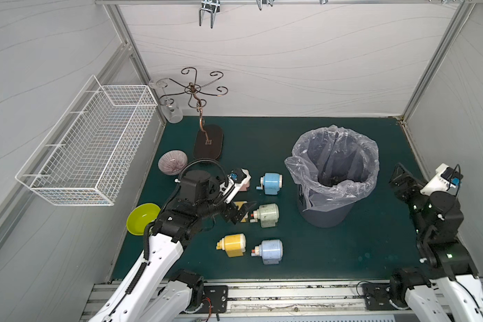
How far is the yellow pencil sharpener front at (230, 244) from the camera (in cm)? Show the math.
Edge pixels: (215, 244), (245, 244)
True size ≈ 9.3 cm
Size in the image = 245 - 215 = 30 px
Focal length ≈ 250 px
Depth = focal length × true size / size in the image = 250 × 9.3 / 30 = 77.5 cm
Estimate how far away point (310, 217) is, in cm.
89.7
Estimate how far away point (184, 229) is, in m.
0.530
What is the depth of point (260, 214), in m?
0.840
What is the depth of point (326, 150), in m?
0.827
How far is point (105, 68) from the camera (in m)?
0.832
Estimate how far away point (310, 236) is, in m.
0.897
